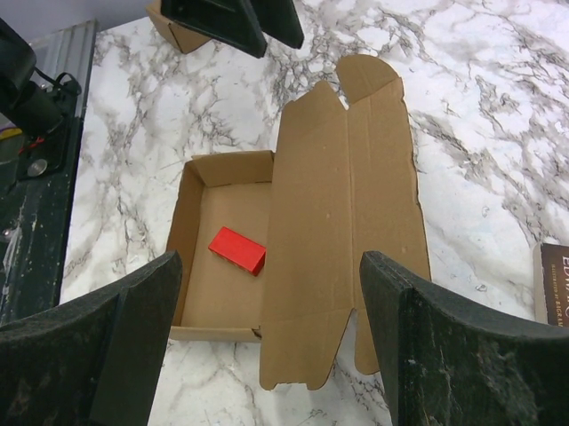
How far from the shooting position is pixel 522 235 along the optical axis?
0.320 meters

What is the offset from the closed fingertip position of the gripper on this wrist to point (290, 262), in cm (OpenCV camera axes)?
(1.0, 1.9, 12.5)

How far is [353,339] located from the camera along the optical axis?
0.304 metres

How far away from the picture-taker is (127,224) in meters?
0.414

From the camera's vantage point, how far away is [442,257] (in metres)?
0.324

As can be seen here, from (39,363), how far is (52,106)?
56.8cm

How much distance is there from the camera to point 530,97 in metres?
0.397

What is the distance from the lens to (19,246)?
0.429 m

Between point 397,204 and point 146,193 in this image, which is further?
point 146,193

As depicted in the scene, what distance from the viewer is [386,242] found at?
8.56 inches

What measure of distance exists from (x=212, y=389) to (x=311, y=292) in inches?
5.58

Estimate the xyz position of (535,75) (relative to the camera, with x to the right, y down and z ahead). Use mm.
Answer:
(297, -165, 411)

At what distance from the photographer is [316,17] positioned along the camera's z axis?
552 mm

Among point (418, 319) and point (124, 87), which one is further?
point (124, 87)

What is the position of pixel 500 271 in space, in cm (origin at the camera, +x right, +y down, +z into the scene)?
(19.1, 5.0, 30.8)

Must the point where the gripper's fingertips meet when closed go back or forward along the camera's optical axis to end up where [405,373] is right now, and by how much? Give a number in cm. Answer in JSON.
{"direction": "back", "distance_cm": 5.1}

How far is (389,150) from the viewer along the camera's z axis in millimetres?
246

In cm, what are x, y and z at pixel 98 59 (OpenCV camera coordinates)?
(-33.4, -27.5, 61.5)

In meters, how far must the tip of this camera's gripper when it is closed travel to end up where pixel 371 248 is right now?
0.096

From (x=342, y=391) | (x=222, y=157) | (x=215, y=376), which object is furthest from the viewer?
(x=222, y=157)

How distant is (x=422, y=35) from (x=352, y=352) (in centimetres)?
43.2

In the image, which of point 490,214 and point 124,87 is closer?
point 490,214

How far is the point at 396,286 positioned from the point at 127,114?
0.526m

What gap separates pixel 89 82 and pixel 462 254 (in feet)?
2.028

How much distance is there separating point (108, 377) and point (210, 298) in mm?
265

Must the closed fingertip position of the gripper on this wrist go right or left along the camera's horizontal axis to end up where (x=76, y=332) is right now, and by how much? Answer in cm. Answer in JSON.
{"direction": "left", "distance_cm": 3.8}

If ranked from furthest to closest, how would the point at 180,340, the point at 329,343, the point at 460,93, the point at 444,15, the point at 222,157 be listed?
1. the point at 444,15
2. the point at 460,93
3. the point at 222,157
4. the point at 180,340
5. the point at 329,343
